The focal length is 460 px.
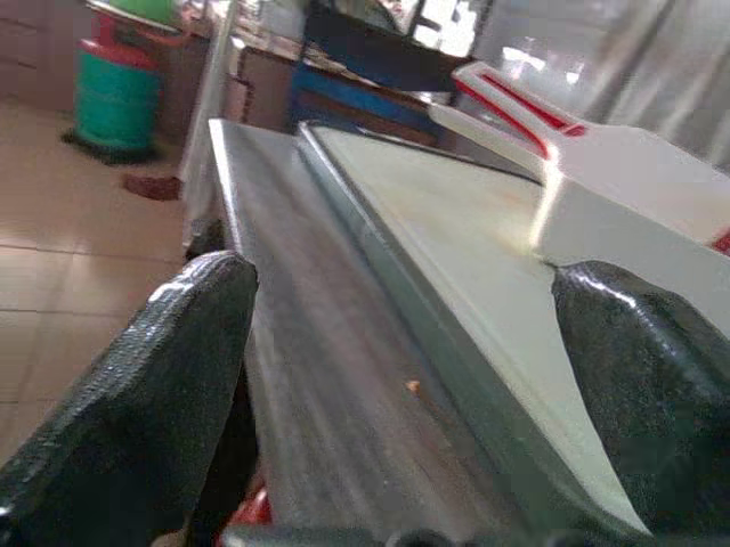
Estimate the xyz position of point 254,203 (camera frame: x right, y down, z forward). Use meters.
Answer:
(-0.061, -0.035, 0.255)

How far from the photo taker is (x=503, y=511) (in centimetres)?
12.6

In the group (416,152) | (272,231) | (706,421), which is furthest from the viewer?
(416,152)

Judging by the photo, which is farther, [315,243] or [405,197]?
[405,197]

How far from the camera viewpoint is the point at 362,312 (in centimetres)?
19.2

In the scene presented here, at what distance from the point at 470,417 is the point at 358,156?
228 mm

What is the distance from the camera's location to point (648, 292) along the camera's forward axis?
7.7cm

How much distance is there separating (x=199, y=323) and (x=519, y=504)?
0.349 ft

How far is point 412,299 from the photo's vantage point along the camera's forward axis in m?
0.195

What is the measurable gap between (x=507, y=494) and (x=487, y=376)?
3.6 cm

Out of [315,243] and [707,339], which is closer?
[707,339]

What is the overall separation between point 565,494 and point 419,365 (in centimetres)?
6.6

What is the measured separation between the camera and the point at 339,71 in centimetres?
98.2

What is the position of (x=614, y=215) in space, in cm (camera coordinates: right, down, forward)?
(12.5, -2.6, 23.3)

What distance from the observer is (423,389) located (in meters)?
0.161

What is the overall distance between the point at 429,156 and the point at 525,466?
32.3 centimetres

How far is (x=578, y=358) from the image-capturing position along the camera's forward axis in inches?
3.62

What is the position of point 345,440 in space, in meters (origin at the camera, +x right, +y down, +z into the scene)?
(-0.006, 0.050, 0.133)

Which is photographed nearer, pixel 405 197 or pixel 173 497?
pixel 173 497

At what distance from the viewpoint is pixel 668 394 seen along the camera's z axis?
0.219 feet

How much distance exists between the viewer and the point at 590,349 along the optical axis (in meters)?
0.087

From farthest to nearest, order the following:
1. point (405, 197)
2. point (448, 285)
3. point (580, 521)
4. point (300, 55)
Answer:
point (300, 55), point (405, 197), point (448, 285), point (580, 521)

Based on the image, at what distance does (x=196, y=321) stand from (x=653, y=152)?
0.295 metres
